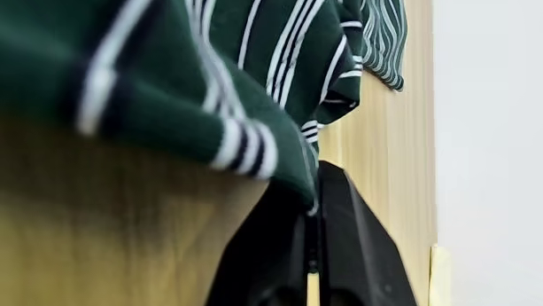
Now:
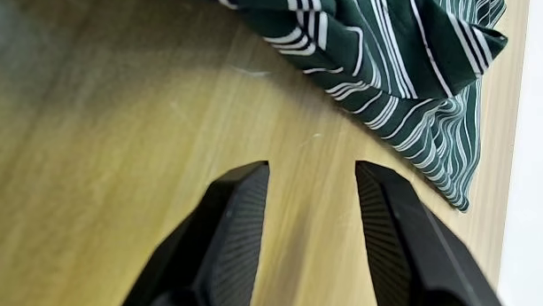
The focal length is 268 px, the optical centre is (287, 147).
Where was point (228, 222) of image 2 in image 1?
on the gripper
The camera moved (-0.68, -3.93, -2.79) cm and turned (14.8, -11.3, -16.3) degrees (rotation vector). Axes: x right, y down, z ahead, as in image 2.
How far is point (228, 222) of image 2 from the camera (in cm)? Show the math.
Same point in image 1: it moves with the camera, so can't triangulate
Depth ≈ 6.4 cm
